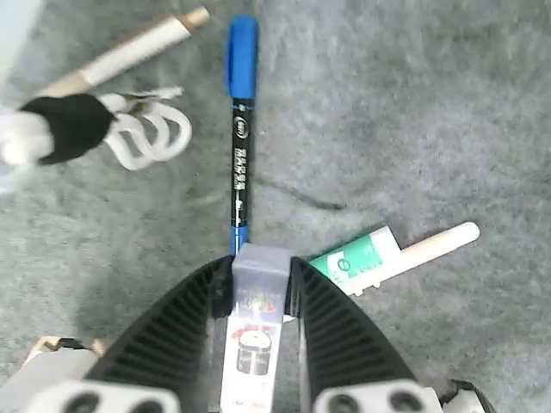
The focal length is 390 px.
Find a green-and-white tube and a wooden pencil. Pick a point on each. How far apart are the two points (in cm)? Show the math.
Green-and-white tube: at (366, 259), depth: about 23.1 cm
Wooden pencil: at (130, 52), depth: about 21.4 cm
Gap in the image plane: about 17.7 cm
Depth gap = 23.1 - 21.4 = 1.7 cm
Straight-line distance = sqrt(gap in the image plane^2 + depth gap^2) = sqrt(17.7^2 + 1.7^2) = 17.8 cm
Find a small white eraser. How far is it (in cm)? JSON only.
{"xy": [256, 330], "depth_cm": 12.9}
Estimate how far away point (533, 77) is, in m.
0.204
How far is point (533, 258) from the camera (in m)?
0.233
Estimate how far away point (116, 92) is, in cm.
22.8
